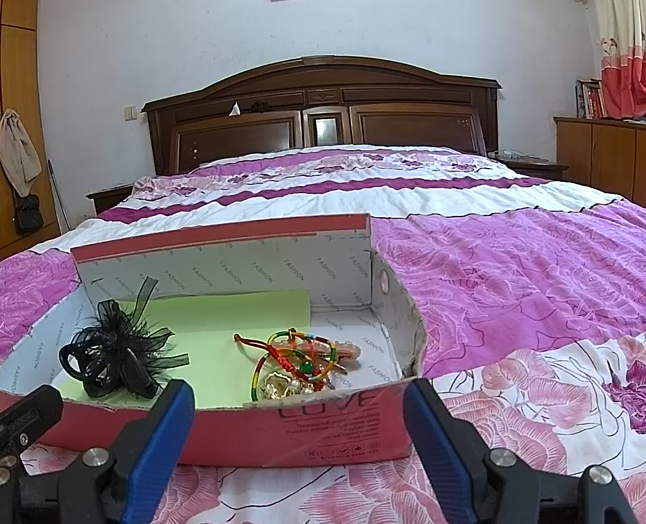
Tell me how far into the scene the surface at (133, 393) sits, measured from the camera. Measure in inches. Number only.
8.4
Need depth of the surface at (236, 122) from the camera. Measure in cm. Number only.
186.3
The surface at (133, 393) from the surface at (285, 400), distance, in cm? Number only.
13.5
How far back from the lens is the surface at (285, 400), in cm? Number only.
14.5
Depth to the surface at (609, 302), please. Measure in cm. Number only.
28.2
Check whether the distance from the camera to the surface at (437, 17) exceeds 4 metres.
No.
